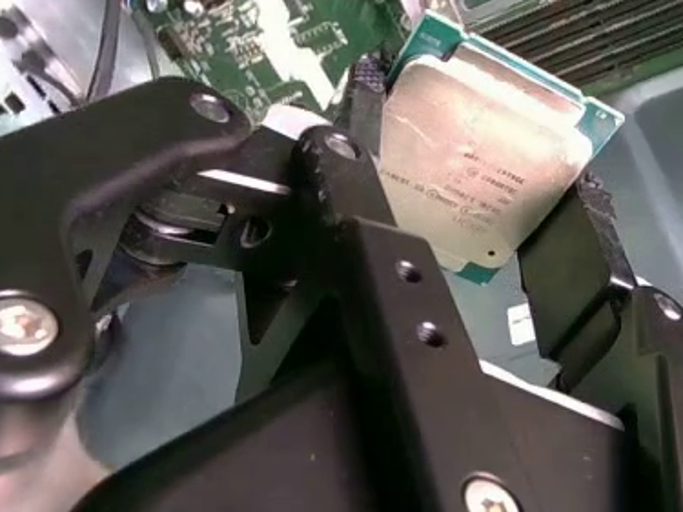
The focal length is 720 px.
Input: From this vantage point, how far off is point (416, 491)?
Output: roughly 6.5 cm
Input: how far point (656, 121) from point (525, 199)
Output: roughly 15.1 cm
Input: Depth reading at point (448, 494)?
Output: roughly 6.4 cm
Input: Compared with point (408, 471), is point (525, 199) closer to the camera? (Y/N)
Output: N
Input: How far into the scene is point (647, 19), counting from the camera?
Output: roughly 26.3 cm
Input: depth from camera for point (372, 246)
Output: roughly 9.1 cm
